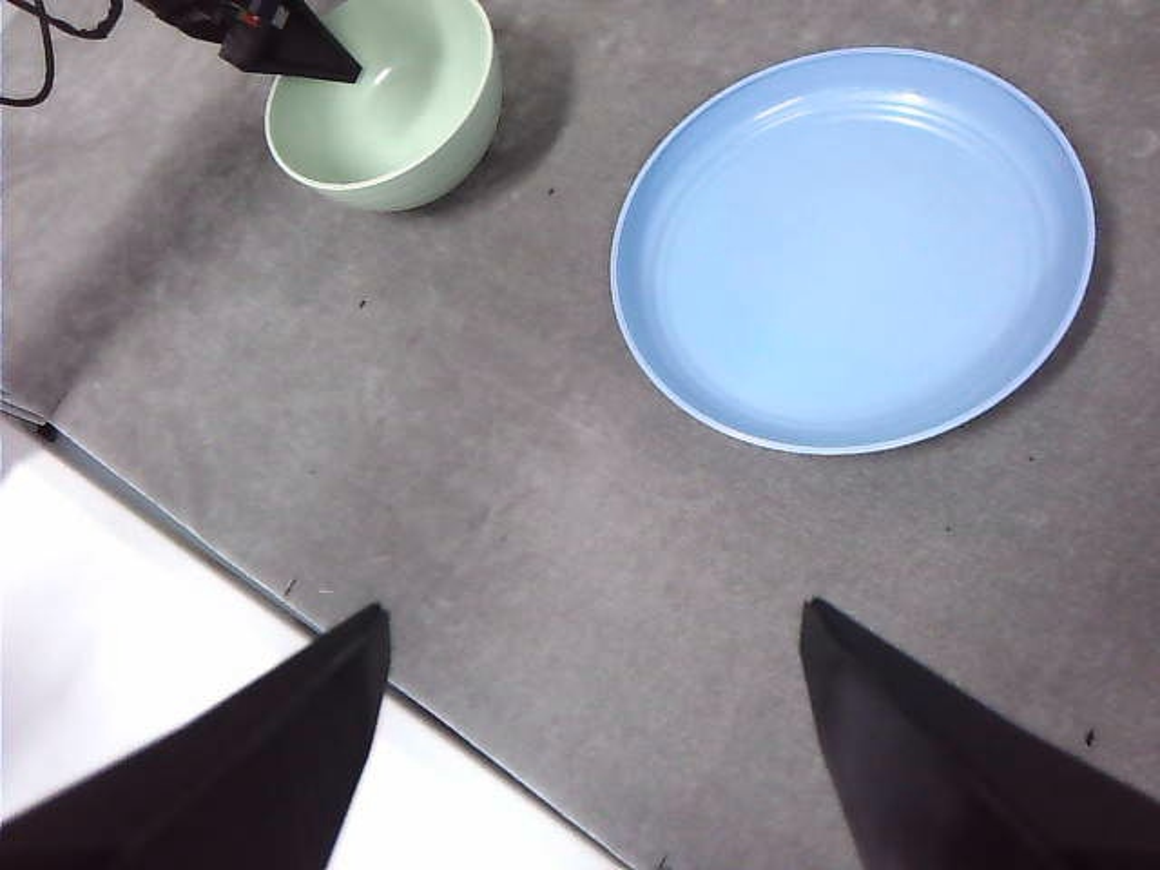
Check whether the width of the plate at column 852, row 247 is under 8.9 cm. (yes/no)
No.
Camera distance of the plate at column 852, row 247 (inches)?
It's roughly 14.7 in from the lens.
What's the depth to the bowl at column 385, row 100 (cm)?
Estimated at 50.7 cm.
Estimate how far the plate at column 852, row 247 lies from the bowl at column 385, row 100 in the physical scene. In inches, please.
Close to 12.0 in.
